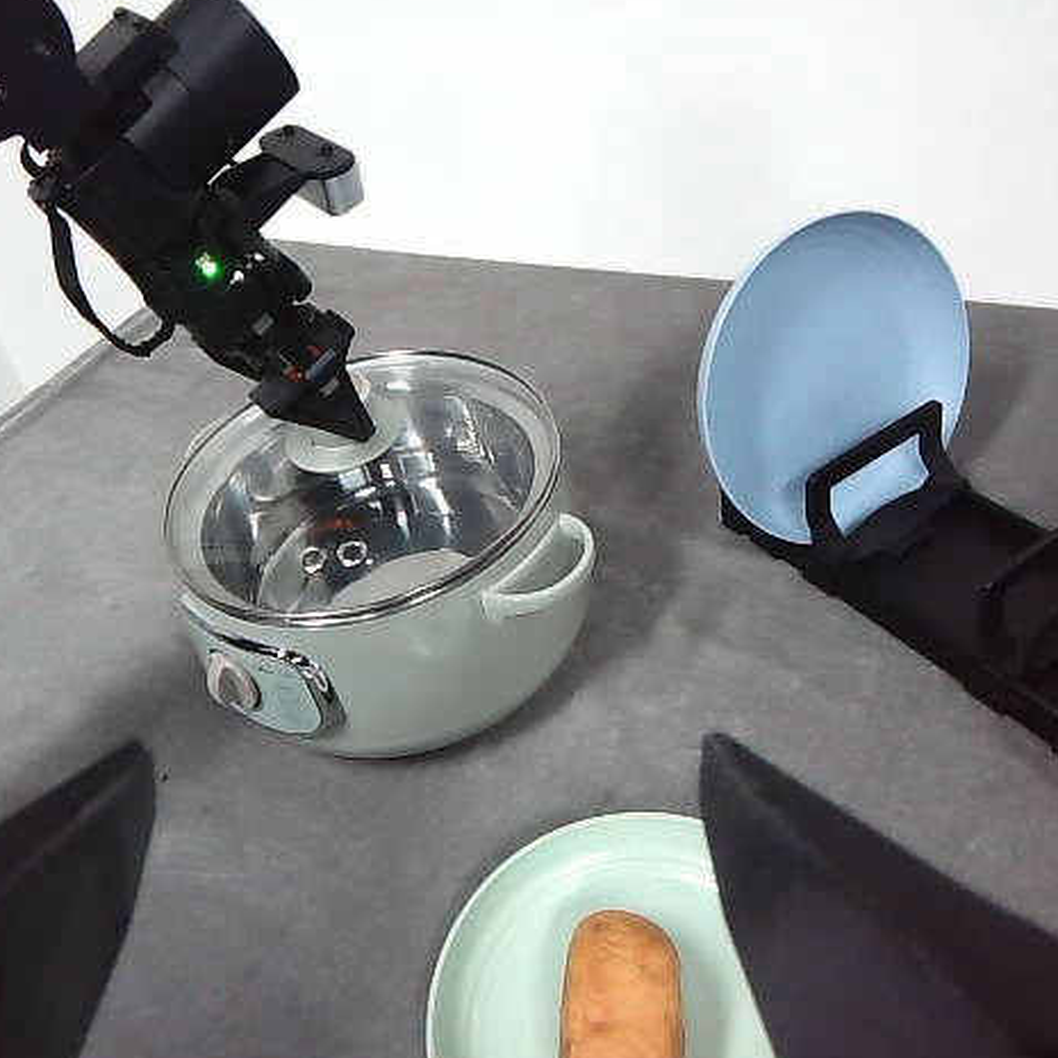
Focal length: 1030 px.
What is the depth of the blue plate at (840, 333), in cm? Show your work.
Actual span: about 19.1 cm
Edge pixels: (708, 453), (952, 278)
Apparent span = sqrt((952 - 708)^2 + (453 - 278)^2) = 300 px
Distance = focal length * actual span / apparent span = 1030 * 19.1 / 300 = 65.6 cm
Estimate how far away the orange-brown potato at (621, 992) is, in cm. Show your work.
Actual span: about 4.8 cm
Edge pixels: (565, 992), (679, 992)
Apparent span = 679 - 565 = 114 px
Distance = focal length * actual span / apparent span = 1030 * 4.8 / 114 = 43.4 cm
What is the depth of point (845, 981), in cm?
9.1
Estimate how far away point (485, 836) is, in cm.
56.8
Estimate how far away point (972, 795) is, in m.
0.523
